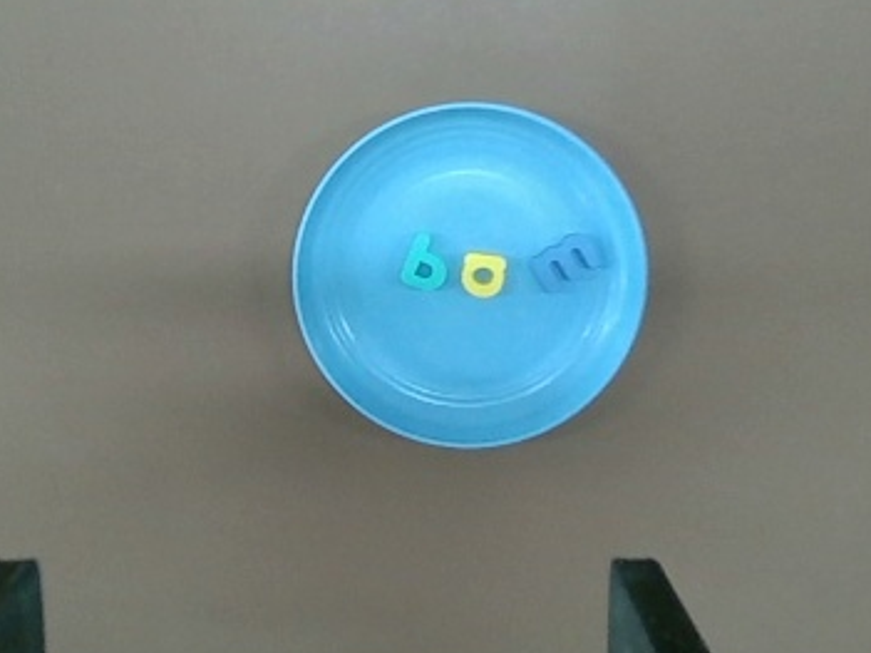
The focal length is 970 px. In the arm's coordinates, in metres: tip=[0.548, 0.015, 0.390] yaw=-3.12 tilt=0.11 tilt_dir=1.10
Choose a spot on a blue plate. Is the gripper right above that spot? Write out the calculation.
Blue plate: at (472, 244)
Going straight down, the gripper lands at: (406, 201)
Error right in the picture ≈ 0.036 m
Error up in the picture ≈ -0.025 m
Picture right, in the arm's axes = (cos(yaw), sin(yaw)) = (cos(-3.12), sin(-3.12)) = (-1.000, -0.022)
Picture up, in the arm's axes = (-sin(yaw), cos(yaw)) = (0.022, -1.000)
Move = error right · picture right + error up · picture up = 0.036 · (-1.000, -0.022) + (-0.025) · (0.022, -1.000) = (-0.037, 0.024) m
New position = tip + move = (0.548, 0.015) + (-0.037, 0.024) = (0.511, 0.039) m
Length of the move = √((-0.037)² + 0.024²) = 0.044 m
Lined up (within 0.02 m)? 0.044 ≥ 0.02, so no
